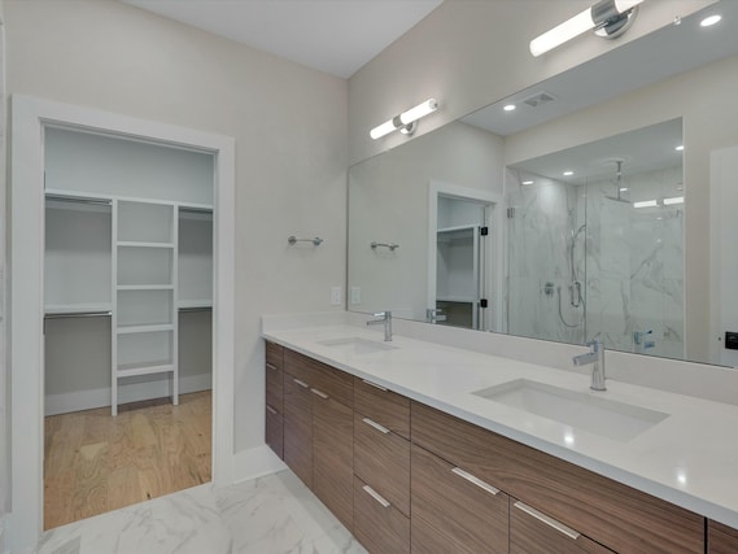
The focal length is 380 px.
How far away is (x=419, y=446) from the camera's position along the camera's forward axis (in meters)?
1.20

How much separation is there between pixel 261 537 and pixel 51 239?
9.96 ft

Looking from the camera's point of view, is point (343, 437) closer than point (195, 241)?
Yes

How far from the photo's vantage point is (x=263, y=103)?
2.39m

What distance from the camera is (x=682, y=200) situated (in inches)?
45.7

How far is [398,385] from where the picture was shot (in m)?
1.26

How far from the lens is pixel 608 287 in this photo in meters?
1.35

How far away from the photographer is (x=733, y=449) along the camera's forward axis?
31.3 inches

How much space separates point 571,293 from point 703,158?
578 millimetres

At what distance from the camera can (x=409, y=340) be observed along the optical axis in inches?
84.1

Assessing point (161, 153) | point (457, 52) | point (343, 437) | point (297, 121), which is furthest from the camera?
point (161, 153)

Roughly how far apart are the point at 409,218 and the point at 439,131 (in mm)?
516

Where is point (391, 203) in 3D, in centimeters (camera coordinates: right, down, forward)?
(14, -47, 241)

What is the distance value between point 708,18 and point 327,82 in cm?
211

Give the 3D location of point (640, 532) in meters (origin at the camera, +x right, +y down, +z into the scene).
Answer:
(0.51, 0.48, 0.71)

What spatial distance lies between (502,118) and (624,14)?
533mm

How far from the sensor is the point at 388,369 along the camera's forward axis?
57.7 inches

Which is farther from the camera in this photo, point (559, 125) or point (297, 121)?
point (297, 121)

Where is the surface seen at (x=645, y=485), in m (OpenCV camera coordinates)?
(0.50, 0.38, 0.69)

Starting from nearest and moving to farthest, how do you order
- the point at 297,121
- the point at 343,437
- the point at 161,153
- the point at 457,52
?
the point at 343,437 < the point at 457,52 < the point at 297,121 < the point at 161,153

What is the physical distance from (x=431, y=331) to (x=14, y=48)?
2366 mm

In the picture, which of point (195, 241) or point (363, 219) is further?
point (195, 241)

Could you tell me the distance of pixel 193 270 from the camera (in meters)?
3.86
